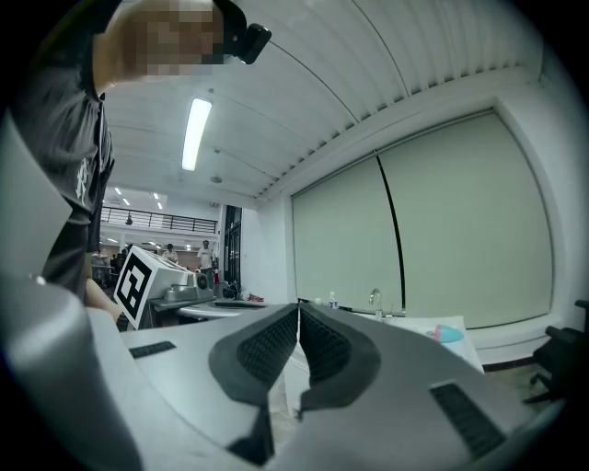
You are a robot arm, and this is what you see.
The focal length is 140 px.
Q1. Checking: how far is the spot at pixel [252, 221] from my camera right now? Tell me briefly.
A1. Seen from the camera, the spot at pixel [252, 221] lies at a depth of 3.82 metres.

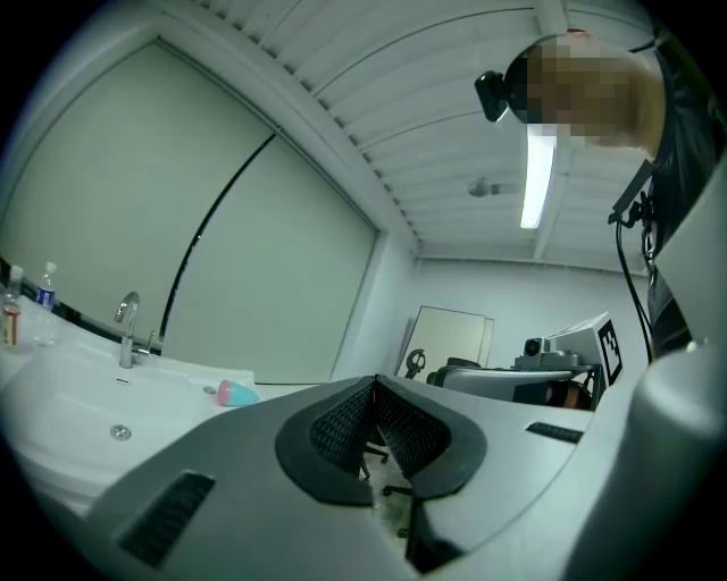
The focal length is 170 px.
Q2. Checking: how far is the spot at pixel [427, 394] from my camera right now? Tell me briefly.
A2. Seen from the camera, the spot at pixel [427, 394] lies at a depth of 0.08 metres.

